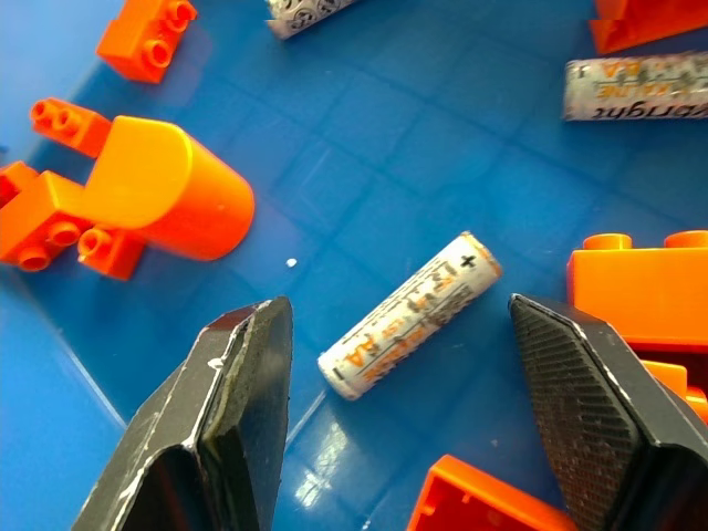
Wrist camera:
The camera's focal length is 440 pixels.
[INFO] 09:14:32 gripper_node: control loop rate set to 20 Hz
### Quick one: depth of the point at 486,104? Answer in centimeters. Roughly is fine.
~12 cm

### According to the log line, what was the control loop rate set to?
The control loop rate was set to 20 Hz.

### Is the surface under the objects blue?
Yes, the surface is blue.

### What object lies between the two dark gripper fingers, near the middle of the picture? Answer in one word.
Battery

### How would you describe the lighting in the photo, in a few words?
Bright, with some glare

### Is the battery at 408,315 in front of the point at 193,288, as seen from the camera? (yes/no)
yes

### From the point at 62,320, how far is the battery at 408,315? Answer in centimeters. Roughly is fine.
~12 cm

